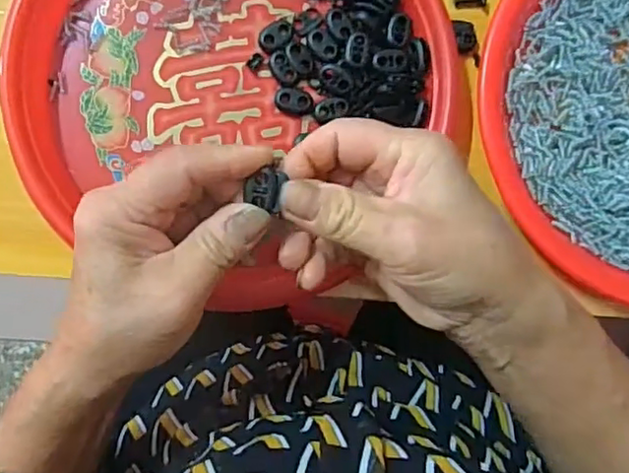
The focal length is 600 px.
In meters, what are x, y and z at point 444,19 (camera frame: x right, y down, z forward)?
(0.071, -0.120, 0.327)

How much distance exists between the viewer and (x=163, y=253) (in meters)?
0.24

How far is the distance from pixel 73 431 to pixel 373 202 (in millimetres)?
162

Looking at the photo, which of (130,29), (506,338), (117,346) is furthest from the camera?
(130,29)

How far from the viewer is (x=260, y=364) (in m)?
0.38

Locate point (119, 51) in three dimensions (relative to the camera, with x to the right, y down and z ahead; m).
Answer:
(-0.110, -0.105, 0.325)

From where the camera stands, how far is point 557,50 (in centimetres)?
35.5

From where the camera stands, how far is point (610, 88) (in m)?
0.36

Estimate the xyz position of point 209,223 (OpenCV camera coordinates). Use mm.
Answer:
(-45, -6, 254)

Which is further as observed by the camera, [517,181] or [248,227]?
[517,181]

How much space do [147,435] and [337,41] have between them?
0.842ft

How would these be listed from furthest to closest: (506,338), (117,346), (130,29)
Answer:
(130,29) → (506,338) → (117,346)

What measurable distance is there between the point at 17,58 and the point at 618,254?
0.35 meters

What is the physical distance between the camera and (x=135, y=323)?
0.23m

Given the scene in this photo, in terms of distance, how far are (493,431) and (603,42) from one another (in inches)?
9.38

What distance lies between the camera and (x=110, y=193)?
0.23 m

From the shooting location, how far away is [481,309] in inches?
10.13

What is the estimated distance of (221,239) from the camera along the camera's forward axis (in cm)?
25.2

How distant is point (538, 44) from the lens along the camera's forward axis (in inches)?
13.94

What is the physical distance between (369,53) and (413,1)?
0.123 ft

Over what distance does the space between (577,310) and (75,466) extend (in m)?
0.23

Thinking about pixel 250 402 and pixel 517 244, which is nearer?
pixel 517 244

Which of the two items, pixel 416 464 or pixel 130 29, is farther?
pixel 130 29
